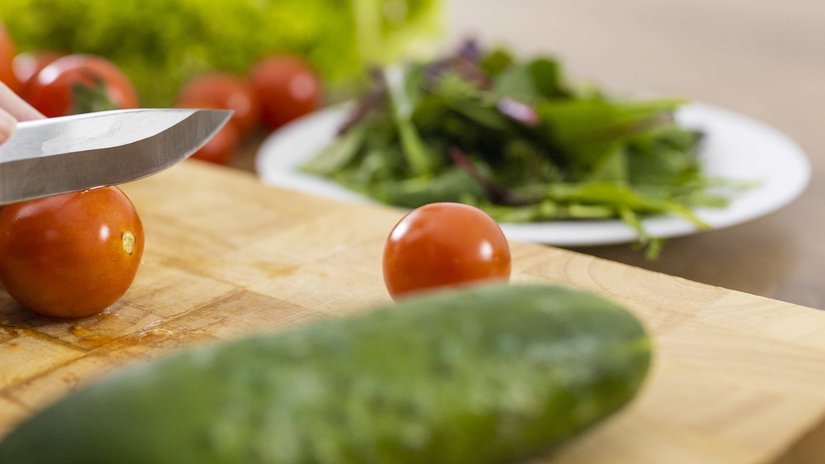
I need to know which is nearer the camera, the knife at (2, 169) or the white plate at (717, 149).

The knife is nearer.

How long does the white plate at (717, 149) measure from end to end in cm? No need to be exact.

around 20cm

